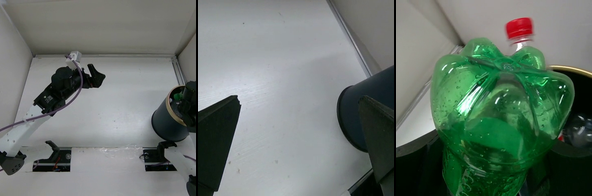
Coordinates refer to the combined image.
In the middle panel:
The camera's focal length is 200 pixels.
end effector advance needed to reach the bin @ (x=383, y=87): 0.212 metres
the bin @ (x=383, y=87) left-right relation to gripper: right
